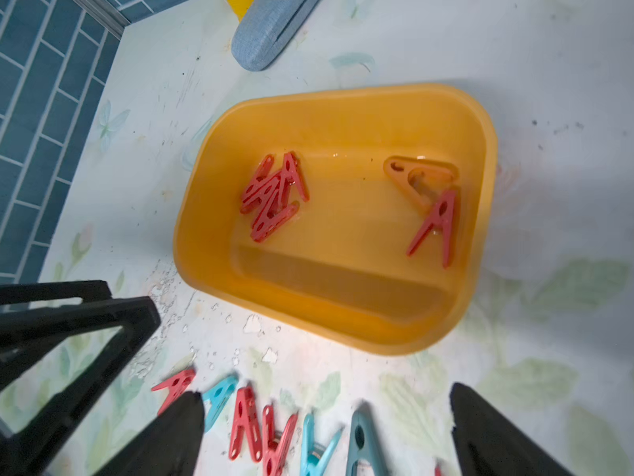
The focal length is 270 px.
Pick the item nearer the photo's right edge: the dark teal clothespin at 364,442 or the red clothespin at 176,384?
the dark teal clothespin
Would shoving the red clothespin at 176,384 rightward bring it closer to the middle of the picture?
yes
